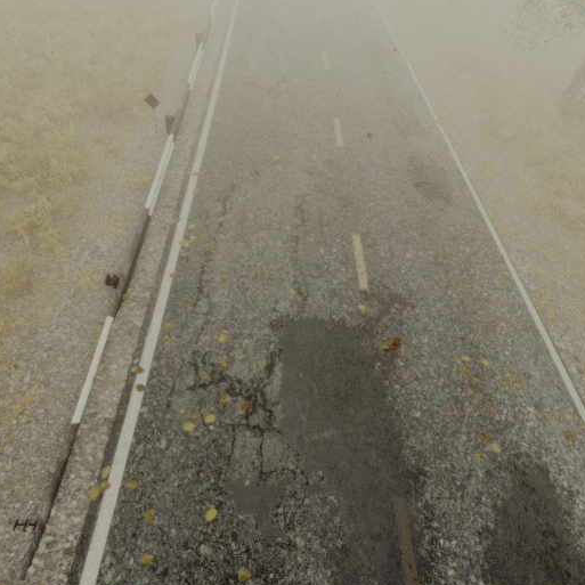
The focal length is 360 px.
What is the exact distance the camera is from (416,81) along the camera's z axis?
13.8 metres

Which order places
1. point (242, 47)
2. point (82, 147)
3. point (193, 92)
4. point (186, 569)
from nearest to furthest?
point (186, 569), point (82, 147), point (193, 92), point (242, 47)

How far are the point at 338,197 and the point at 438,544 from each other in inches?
266

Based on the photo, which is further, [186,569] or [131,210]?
[131,210]

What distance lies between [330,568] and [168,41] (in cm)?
1586

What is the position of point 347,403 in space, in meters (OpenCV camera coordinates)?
(0.84, 1.68, 5.54)

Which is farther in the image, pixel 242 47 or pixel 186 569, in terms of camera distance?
pixel 242 47

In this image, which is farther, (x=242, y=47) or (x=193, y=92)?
(x=242, y=47)

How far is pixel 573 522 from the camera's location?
4.95m

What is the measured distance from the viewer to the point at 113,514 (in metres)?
4.47

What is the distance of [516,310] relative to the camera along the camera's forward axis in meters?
7.26

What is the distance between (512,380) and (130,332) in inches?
256

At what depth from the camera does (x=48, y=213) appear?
7110 mm

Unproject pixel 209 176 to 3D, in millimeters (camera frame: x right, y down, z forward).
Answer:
(-1920, -2710, 8557)

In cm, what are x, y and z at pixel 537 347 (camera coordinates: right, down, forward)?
(468, 104, 678)

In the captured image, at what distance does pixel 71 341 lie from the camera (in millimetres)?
5895

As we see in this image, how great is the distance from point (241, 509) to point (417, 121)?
1188 cm

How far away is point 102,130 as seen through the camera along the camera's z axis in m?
8.98

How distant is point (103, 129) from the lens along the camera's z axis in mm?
9052

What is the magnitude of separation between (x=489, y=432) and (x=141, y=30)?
16.3 meters

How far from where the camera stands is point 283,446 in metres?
5.06

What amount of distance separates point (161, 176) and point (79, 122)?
324 cm

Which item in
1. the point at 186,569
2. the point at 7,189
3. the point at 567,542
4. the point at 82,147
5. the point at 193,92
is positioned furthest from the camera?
the point at 193,92
